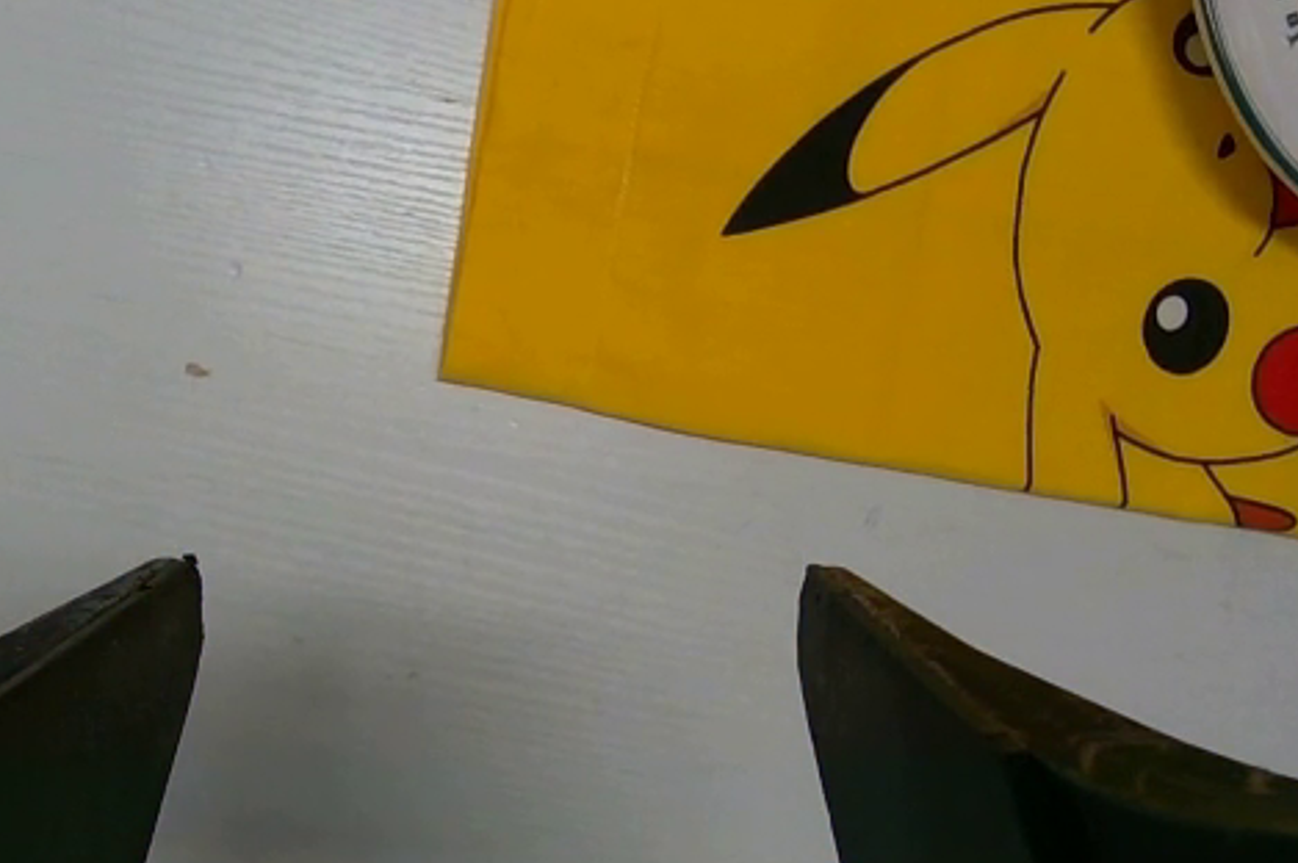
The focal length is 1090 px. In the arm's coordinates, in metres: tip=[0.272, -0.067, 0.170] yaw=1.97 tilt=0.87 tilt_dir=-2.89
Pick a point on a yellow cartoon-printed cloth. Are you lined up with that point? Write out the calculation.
Yellow cartoon-printed cloth: pixel (864, 159)
Spot straight below the gripper: (417, 512)
Error right in the image: about 0.128 m
Error up in the image: about 0.102 m
Image right, in the arm's axes = (cos(yaw), sin(yaw)) = (cos(1.97), sin(1.97)) = (-0.389, 0.921)
Image up, in the arm's axes = (-sin(yaw), cos(yaw)) = (-0.921, -0.389)
Move = error right * image right + error up * image up = 0.128 * (-0.389, 0.921) + 0.102 * (-0.921, -0.389) = (-0.144, 0.078) m
Target = tip + move = (0.272, -0.067) + (-0.144, 0.078) = (0.128, 0.011) m
Distance to move = sqrt((-0.144)^2 + 0.078^2) = 0.164 m
Lined up (within 0.02 m)? 0.164 >= 0.02, so no
